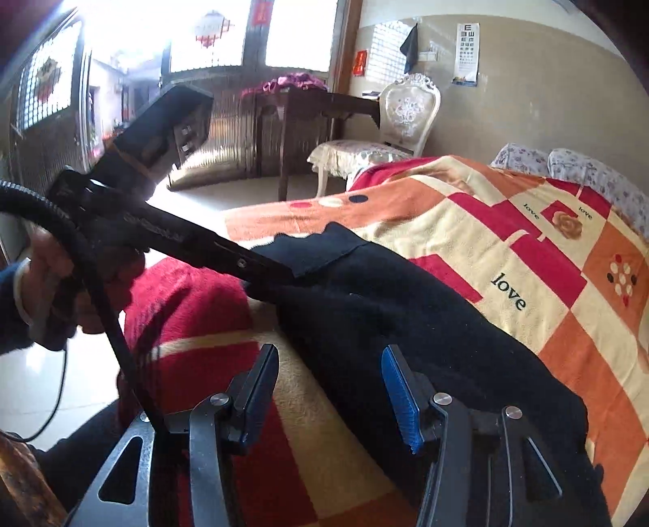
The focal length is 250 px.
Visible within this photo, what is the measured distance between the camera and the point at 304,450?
4.60 inches

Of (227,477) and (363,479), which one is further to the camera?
(363,479)

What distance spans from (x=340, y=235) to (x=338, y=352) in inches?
4.87

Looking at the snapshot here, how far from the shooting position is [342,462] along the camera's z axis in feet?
0.372

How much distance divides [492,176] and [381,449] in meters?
0.727

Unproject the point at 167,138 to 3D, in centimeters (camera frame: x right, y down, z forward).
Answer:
(-9.4, -8.8, 10.7)

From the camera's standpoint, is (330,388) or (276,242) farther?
(276,242)

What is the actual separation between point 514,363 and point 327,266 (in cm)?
16.0

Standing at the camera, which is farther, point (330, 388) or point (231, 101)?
point (231, 101)

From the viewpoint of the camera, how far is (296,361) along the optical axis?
6.36 inches

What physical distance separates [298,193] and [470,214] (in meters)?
1.648

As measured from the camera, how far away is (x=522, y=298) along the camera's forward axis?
0.226m

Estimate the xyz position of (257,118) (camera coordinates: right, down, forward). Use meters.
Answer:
(-0.596, -1.470, 1.746)

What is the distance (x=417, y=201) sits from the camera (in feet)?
1.212

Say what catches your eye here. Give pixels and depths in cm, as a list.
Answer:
- dark wooden table (308, 99): 115.6 cm
- white chair (389, 137): 139.4 cm

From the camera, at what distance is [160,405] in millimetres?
125

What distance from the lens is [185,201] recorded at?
1.656m

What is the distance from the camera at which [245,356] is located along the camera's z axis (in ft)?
0.521
